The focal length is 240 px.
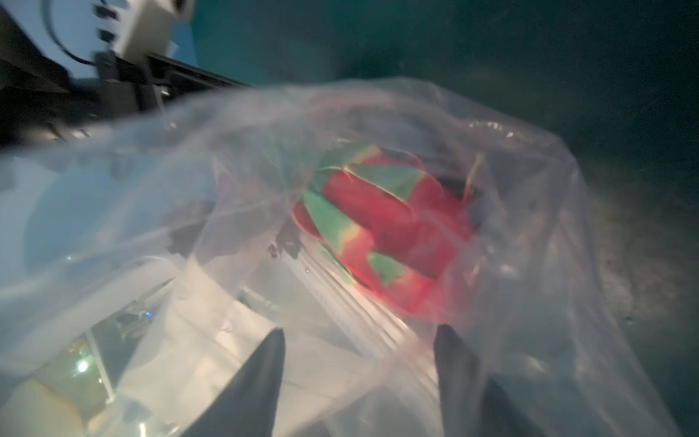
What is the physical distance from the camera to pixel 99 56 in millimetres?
149

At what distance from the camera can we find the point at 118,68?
0.154 meters

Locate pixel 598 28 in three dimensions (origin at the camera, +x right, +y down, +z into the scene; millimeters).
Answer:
(112, -76, 110)

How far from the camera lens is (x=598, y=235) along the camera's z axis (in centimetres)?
13.0

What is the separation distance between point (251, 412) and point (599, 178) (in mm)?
175

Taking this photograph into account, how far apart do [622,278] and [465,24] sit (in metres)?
0.157

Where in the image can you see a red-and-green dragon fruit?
(389, 227)

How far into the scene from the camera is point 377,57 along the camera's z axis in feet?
0.636

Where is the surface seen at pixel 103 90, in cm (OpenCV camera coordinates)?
(-15.2, -6.9, 15.1)

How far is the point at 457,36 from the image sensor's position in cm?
15.0

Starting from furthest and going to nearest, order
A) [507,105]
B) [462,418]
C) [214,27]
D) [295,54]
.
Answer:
[214,27] → [295,54] → [507,105] → [462,418]

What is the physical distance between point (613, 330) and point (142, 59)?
325mm

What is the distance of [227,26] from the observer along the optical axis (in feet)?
1.171

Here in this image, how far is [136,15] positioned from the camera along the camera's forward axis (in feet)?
0.491

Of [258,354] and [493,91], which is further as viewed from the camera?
[493,91]

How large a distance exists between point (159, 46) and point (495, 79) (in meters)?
0.218

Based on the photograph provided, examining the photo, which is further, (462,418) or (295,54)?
(295,54)

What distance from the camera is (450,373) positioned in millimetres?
74
